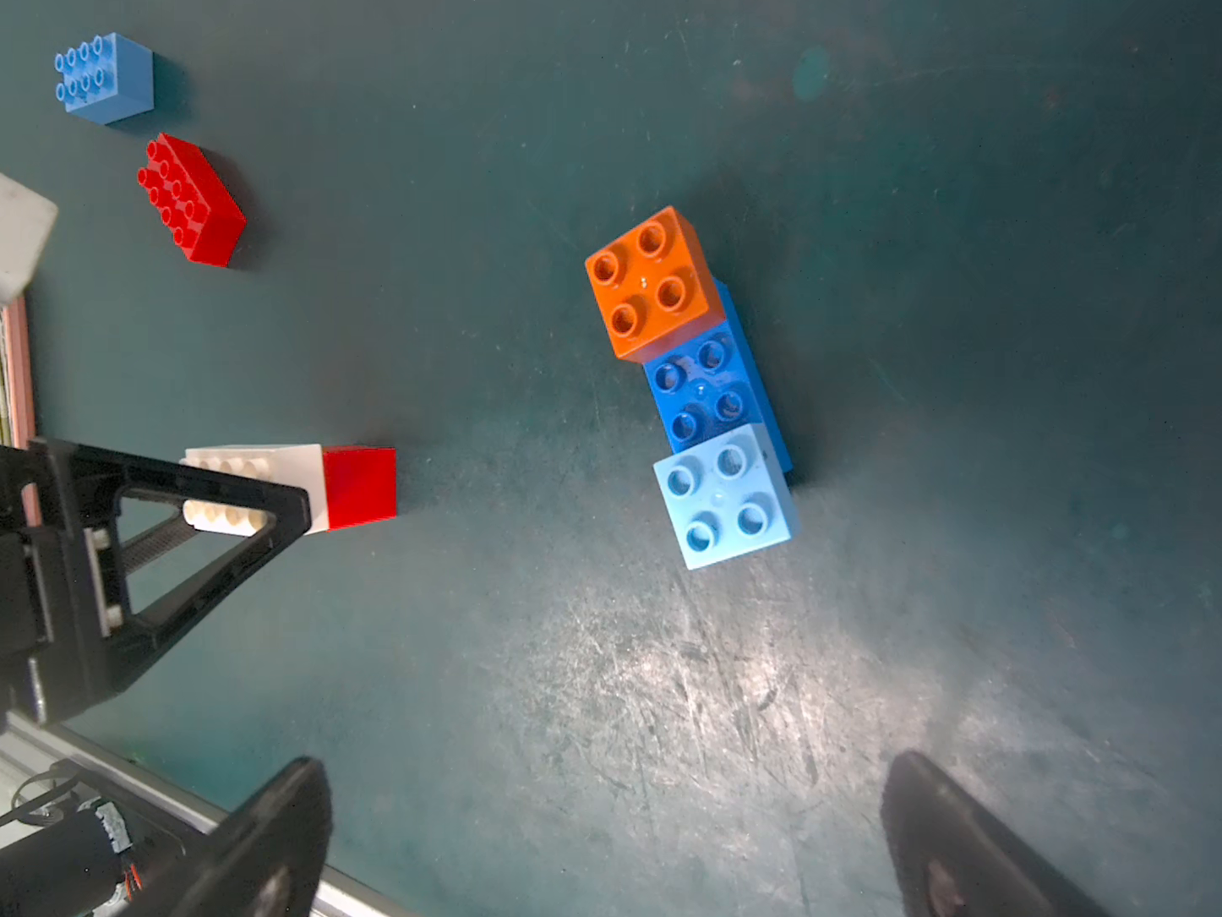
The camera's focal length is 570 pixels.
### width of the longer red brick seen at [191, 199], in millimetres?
39 millimetres

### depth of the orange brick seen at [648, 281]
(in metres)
0.171 metres

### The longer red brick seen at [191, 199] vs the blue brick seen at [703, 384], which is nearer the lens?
The blue brick

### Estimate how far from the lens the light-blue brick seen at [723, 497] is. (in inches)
6.5 inches

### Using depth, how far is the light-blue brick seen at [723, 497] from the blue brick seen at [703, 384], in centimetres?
3.9 centimetres

